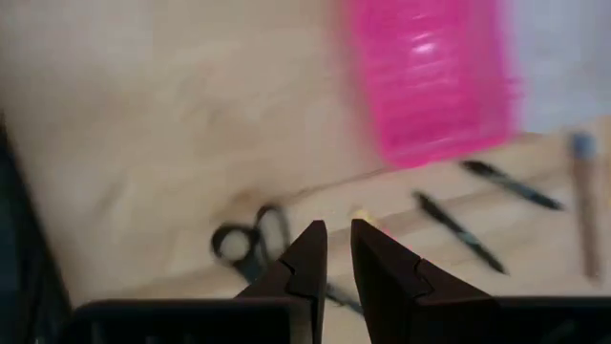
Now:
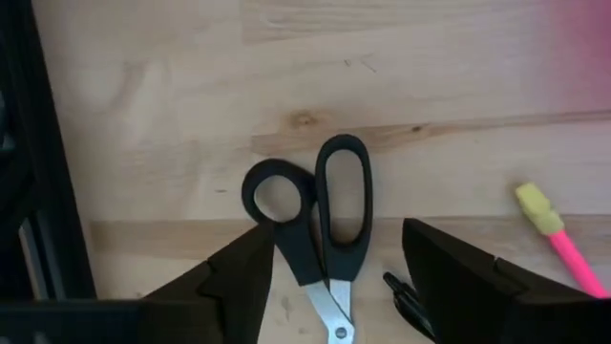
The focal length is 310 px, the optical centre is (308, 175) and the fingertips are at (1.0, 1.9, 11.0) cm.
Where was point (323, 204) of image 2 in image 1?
[263, 244]
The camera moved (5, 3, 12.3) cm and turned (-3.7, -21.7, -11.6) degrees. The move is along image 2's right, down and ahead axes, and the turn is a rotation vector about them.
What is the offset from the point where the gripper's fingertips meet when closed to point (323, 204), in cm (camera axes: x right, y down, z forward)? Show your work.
Match in image 1: (263, 244)
Lens distortion: small
With the camera's turn undone = (263, 244) rotated by (3.7, 21.7, 11.6) degrees = (370, 225)
Parallax in x = 370 - 323 = 47 px
Pixels from centre = 370 - 308 = 62 px
Depth = (focal length × move right - pixels from centre × move ahead) / parallax = (310 × 5 - 62 × 12.3) / 47 = (1550 - 762.6) / 47 = 787.4 / 47 = 16.8 cm
Right of the camera = (x - centre x) × depth / focal length = (323 - 308) × 16.8 / 310 = 0.8 cm
Down from the camera = (y - centre y) × depth / focal length = (204 - 175) × 16.8 / 310 = 1.6 cm
From the fingertips = (right, down, depth) - fingertips = (0.8, 1.6, 16.8) - (1.0, 1.9, 11.0) = (-0.2, -0.3, 5.8) cm
Between the fingers? no
